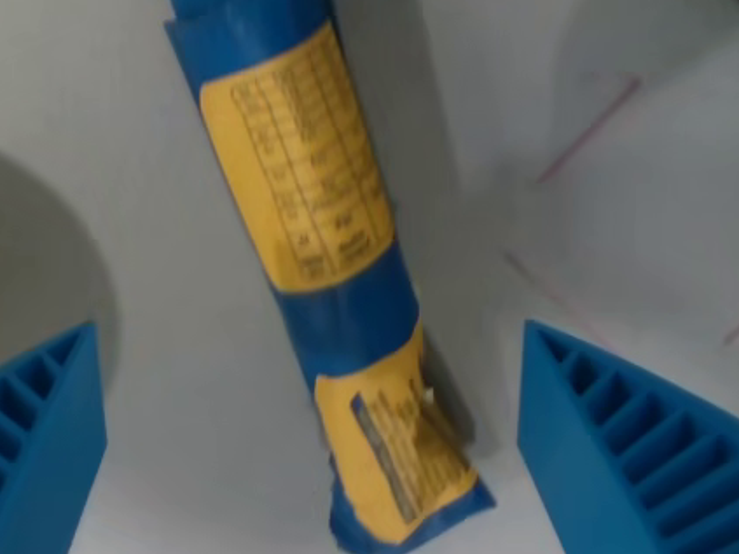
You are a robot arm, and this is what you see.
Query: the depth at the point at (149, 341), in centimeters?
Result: 26.8 cm.
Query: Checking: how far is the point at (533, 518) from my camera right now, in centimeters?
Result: 28.9 cm.
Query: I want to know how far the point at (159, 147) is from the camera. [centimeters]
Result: 25.2 cm.
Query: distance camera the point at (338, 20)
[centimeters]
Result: 24.3 cm.
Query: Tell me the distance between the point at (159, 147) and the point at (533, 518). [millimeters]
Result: 141 mm.
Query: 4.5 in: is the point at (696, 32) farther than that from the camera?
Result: Yep.
